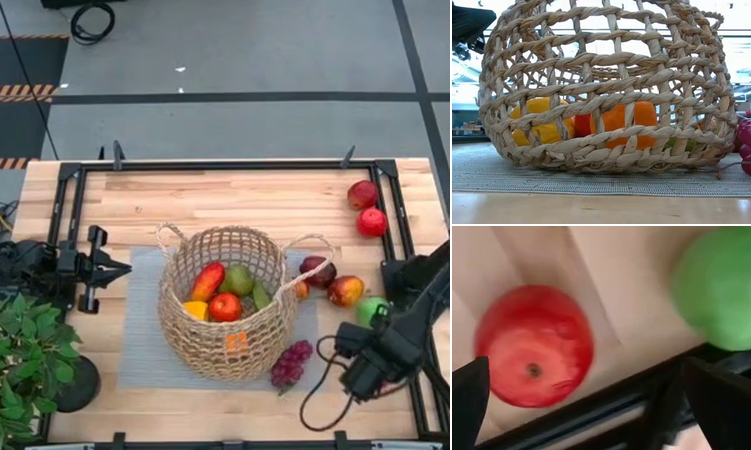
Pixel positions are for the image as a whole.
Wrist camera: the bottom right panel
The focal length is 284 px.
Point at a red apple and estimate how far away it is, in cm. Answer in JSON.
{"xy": [534, 345], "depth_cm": 16.6}
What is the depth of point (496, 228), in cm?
18.1
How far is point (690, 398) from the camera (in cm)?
10.1
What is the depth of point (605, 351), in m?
0.236
